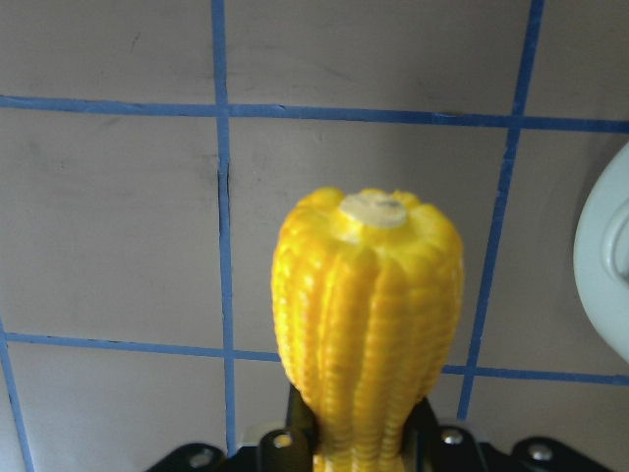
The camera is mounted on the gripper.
Q: Guess how far the spot at 294,63 is from the lens. I need it in cm.
A: ~36.3 centimetres
Q: Guess how far the spot at 398,427 is from the lens. I need it in cm.
A: ~12.3 centimetres
Q: Guess how far the spot at 516,184 is from the lens. I need it in cm.
A: ~38.2 centimetres
Q: Guess how far the spot at 443,269 is from the lens. I need it in cm.
A: ~9.9 centimetres
Q: Guess how far the spot at 192,166 is from the lens. I need it in cm.
A: ~39.7 centimetres
Q: Guess how far the spot at 332,235 is from the lens. I need it in cm.
A: ~10.1 centimetres
Q: For this image, determine the depth of the spot at 141,206. I need it in cm.
A: ~41.3 centimetres
